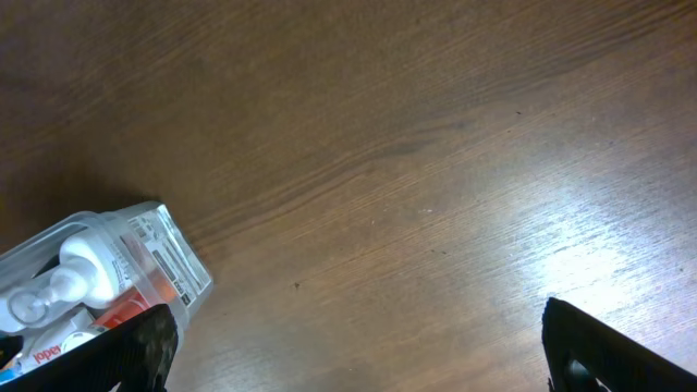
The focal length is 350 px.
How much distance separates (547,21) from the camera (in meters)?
0.300

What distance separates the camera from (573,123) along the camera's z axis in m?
0.317

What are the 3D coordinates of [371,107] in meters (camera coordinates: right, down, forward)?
(0.024, -0.080, 0.324)

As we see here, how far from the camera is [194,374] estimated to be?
0.399m

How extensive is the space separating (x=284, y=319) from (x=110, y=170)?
0.768 ft

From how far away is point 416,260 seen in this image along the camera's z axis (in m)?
0.354

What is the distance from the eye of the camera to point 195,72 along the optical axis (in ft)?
1.071

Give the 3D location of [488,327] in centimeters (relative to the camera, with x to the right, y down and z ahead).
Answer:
(14.9, 13.8, 36.5)

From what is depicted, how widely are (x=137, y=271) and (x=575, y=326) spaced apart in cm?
29.2

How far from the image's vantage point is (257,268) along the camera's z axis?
36.6 cm

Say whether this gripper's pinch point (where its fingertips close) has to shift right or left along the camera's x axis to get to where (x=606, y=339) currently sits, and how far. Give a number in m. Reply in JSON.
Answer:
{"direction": "right", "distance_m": 0.053}

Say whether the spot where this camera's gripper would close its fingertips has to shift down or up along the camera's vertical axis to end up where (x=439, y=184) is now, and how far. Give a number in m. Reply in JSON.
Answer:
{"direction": "up", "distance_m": 0.044}

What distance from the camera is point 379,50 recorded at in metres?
0.313

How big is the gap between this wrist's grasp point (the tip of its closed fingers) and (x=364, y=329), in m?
0.300

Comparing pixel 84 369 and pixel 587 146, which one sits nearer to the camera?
pixel 84 369

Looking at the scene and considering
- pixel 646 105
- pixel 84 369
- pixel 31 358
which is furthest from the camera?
pixel 646 105

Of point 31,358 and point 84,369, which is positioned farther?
point 31,358

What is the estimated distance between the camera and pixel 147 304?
0.930ft

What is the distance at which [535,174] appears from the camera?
32.9 cm

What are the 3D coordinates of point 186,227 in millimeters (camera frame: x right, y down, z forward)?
(-162, 33, 360)

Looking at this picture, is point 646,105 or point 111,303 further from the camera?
point 646,105

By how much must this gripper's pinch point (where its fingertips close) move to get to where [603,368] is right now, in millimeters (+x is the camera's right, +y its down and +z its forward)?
(48, -2, -30)

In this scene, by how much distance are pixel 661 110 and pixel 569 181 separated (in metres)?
0.096

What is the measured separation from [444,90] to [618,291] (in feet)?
0.868

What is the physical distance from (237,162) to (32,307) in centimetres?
18.4

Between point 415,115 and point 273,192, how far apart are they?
0.153 m

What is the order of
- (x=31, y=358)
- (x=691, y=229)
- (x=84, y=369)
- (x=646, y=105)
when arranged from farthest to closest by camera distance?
(x=691, y=229)
(x=646, y=105)
(x=31, y=358)
(x=84, y=369)
